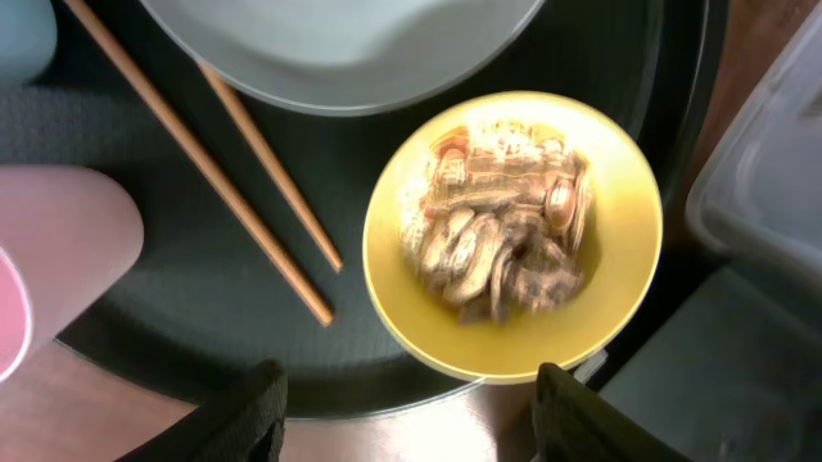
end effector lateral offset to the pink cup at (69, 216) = 13 cm left.
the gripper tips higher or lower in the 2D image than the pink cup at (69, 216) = Lower.
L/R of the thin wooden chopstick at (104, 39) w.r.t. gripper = Left.
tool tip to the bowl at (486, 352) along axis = 8 cm.
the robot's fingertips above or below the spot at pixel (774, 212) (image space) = Below.
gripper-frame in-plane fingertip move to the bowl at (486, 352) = 4 cm right, 6 cm down.
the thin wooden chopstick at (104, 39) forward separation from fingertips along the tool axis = 13 cm.
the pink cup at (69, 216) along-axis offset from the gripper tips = 7 cm.
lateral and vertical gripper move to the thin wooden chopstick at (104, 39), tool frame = 13 cm left, 7 cm up.
